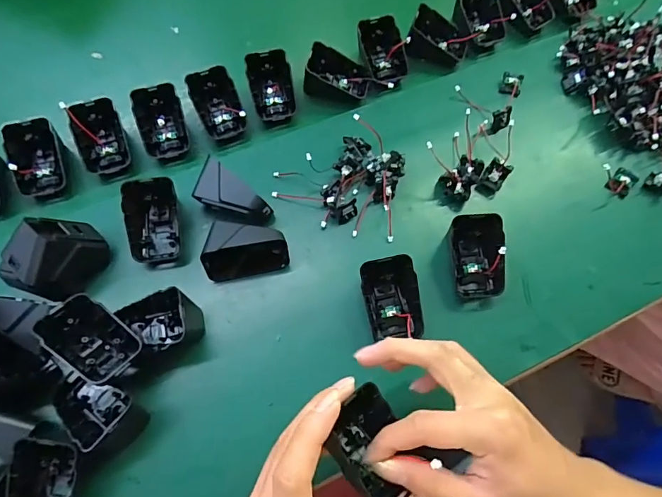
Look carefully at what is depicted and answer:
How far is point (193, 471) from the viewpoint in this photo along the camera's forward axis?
0.323 m

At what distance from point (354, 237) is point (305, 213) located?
0.167 feet

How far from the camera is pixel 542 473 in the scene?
24.1 centimetres

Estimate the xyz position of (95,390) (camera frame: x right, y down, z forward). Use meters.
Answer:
(-0.184, 0.111, 0.339)

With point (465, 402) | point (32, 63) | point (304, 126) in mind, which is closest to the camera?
point (465, 402)

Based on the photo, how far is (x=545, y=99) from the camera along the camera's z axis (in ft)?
1.519

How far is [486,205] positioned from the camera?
16.40 inches

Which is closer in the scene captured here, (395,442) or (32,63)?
(395,442)

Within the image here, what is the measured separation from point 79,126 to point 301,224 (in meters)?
0.222

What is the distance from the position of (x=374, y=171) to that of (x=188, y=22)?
56.7cm

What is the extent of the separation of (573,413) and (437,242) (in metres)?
0.862

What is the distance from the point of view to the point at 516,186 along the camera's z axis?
0.422 m

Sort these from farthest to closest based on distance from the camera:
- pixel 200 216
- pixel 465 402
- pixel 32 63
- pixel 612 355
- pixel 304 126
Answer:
pixel 612 355, pixel 32 63, pixel 304 126, pixel 200 216, pixel 465 402

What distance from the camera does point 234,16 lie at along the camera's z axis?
0.792 m

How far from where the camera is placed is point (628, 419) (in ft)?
2.942

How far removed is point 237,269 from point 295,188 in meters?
0.094

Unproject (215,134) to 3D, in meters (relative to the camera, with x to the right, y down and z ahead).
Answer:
(-0.116, -0.115, 0.433)

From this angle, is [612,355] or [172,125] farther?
[612,355]

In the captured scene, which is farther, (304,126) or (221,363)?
(304,126)

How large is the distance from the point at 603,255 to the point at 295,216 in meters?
0.289

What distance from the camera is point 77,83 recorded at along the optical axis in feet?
2.404

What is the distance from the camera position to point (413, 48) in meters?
0.492

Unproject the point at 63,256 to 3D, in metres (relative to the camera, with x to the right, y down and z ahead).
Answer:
(-0.206, 0.006, 0.333)
